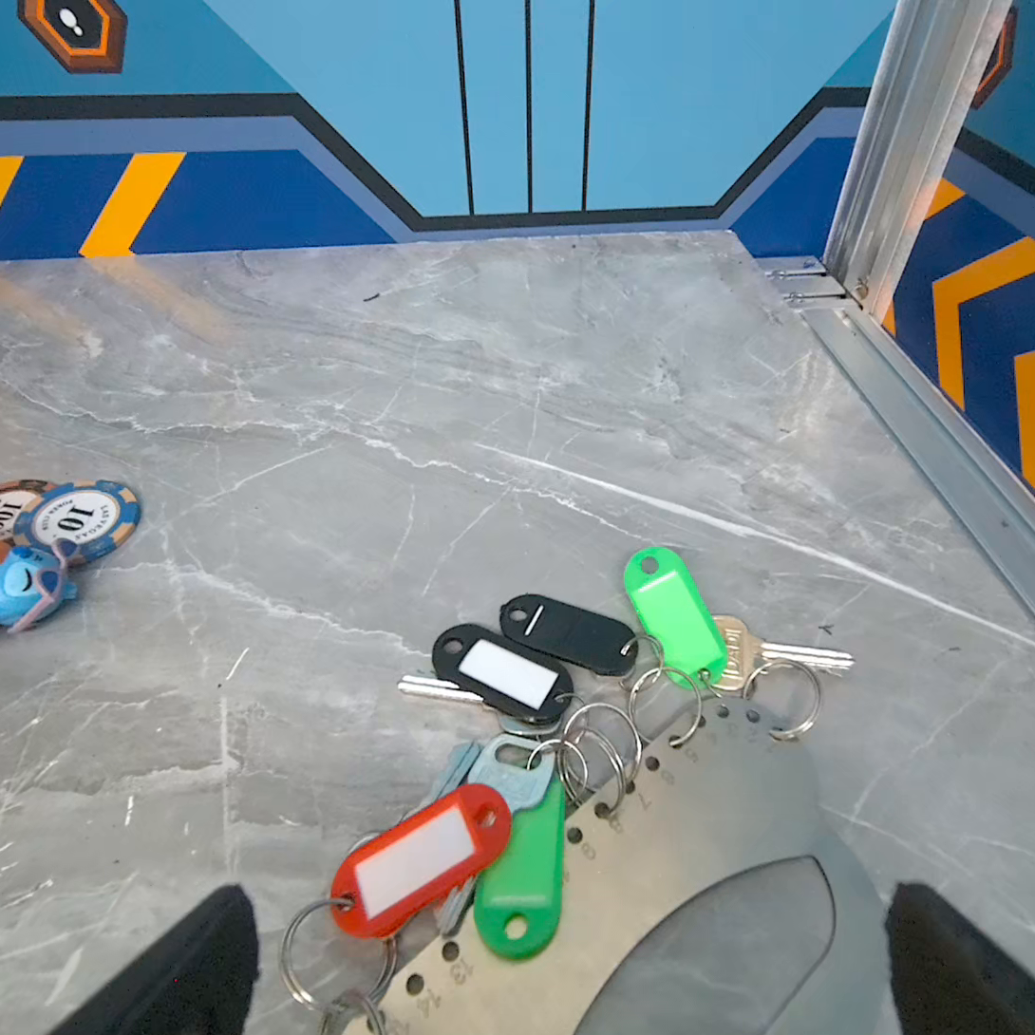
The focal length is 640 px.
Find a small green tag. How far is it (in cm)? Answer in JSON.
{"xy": [524, 880], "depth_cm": 16.5}
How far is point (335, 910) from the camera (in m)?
0.162
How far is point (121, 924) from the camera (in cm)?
16.1
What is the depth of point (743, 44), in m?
0.373
